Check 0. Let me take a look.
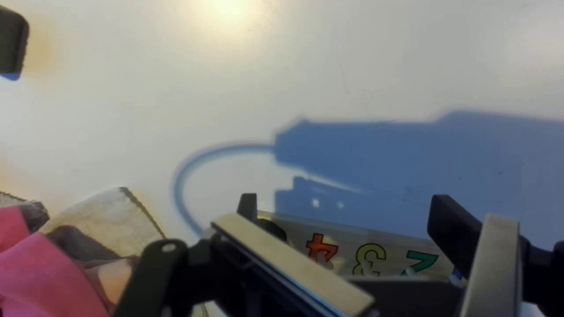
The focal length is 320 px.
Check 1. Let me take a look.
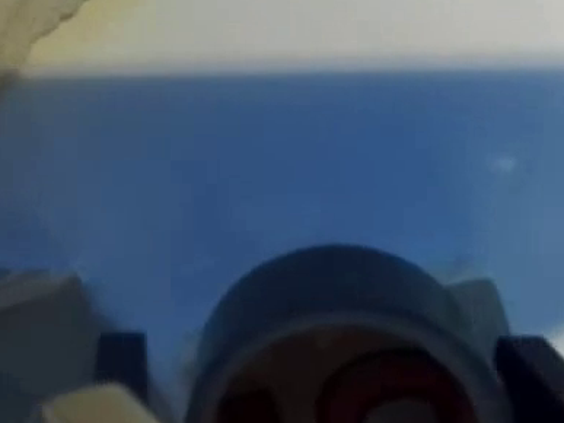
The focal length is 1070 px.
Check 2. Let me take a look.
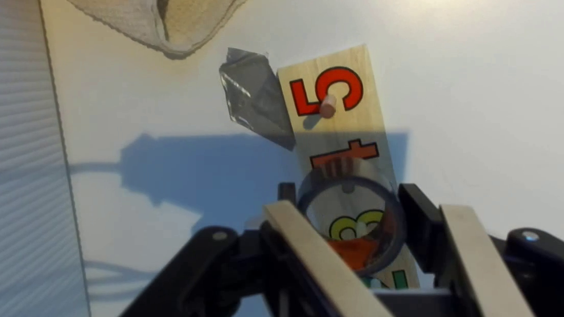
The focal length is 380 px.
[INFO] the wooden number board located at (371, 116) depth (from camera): 9 in
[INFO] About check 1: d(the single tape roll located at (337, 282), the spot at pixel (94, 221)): 2 in
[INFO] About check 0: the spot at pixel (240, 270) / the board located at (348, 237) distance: 8 in
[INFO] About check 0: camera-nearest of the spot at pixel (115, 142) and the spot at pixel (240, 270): The spot at pixel (240, 270)
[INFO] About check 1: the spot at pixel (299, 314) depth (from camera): 6 in
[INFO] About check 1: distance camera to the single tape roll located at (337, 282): 6 in
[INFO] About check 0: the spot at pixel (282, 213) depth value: 11 in
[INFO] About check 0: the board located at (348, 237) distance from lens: 11 in
